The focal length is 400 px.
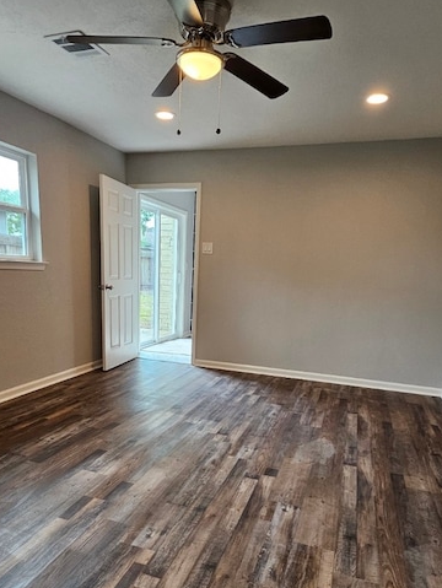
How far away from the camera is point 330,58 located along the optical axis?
2.75 metres

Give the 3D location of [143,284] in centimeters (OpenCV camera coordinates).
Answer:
(-122, -6, 639)

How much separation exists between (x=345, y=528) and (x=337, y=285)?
2984 mm

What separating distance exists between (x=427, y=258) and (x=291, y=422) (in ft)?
7.43

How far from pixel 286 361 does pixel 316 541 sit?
2.97 m

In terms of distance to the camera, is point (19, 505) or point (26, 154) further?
point (26, 154)

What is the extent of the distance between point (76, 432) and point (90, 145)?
3074 mm

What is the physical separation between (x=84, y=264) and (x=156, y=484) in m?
2.88

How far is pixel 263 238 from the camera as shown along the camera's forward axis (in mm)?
4715

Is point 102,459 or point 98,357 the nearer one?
point 102,459

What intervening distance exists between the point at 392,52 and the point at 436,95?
0.75 meters

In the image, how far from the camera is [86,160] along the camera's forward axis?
4471 millimetres

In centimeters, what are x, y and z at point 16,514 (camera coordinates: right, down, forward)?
(-101, 109, 177)

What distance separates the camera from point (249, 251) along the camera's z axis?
4766 millimetres

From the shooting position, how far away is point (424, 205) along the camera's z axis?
4.20m

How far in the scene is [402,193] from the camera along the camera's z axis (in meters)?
4.27

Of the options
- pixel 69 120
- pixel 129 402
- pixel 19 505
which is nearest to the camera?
pixel 19 505

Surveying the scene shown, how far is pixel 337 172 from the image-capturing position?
4452 mm

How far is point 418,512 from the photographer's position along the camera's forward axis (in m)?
1.99

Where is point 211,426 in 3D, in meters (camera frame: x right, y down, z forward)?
(-0.07, 1.07, 3.01)

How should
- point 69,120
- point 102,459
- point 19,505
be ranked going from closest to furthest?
point 19,505, point 102,459, point 69,120

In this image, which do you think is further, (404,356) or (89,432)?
(404,356)

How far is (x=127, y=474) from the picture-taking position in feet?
7.24
